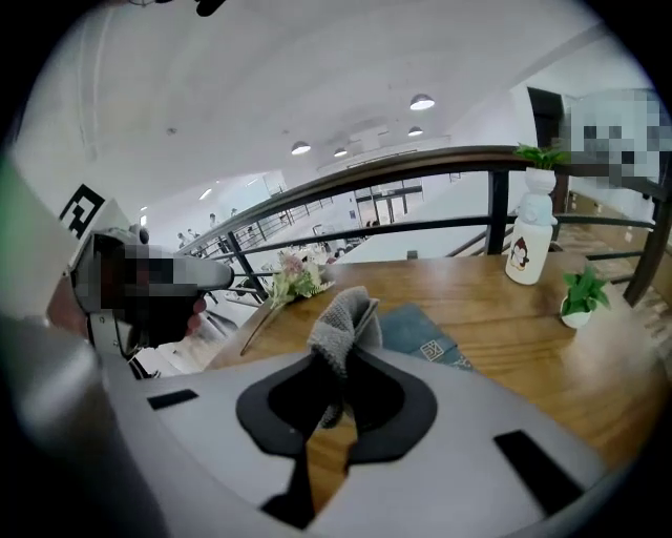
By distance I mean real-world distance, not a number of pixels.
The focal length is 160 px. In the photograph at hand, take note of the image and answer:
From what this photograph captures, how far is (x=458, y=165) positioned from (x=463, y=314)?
0.416 m

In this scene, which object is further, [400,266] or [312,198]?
[312,198]

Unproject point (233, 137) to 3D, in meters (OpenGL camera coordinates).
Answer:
(-2.160, 2.603, -2.331)

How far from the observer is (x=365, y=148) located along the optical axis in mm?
4688

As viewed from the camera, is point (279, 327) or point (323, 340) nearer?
point (323, 340)

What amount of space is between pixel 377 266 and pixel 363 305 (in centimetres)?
34.9

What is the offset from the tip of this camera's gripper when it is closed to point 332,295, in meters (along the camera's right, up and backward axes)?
(-0.013, -0.024, -0.288)

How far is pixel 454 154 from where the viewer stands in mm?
340

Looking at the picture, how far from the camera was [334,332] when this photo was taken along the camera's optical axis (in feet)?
0.317

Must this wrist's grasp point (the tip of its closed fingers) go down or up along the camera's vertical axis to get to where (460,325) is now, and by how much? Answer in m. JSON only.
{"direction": "down", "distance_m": 0.047}

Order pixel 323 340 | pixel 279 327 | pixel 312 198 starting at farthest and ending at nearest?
pixel 312 198, pixel 279 327, pixel 323 340

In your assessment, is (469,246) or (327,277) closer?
(327,277)

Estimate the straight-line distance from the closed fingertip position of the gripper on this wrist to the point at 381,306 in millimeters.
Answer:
232

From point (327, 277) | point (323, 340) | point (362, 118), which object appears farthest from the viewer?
point (362, 118)

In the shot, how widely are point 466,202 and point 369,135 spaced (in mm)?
4435

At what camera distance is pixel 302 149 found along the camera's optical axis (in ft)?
10.439

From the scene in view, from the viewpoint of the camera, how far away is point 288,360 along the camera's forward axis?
7.7 cm

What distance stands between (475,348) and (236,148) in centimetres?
430.3

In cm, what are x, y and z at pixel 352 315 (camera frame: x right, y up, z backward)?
(0.9, -3.6, -10.9)

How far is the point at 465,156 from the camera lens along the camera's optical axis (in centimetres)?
32.8

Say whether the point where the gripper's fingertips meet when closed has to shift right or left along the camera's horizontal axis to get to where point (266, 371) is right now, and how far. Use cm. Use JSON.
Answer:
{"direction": "left", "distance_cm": 2.9}

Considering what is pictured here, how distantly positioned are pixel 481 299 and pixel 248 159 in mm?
4516

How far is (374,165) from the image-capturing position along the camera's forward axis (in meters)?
0.442

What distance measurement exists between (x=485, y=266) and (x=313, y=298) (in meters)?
0.445

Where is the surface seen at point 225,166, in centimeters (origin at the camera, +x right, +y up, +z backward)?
(-248.8, 214.1, -266.5)

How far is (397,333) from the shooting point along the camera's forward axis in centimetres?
23.5

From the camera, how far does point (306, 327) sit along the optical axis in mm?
326
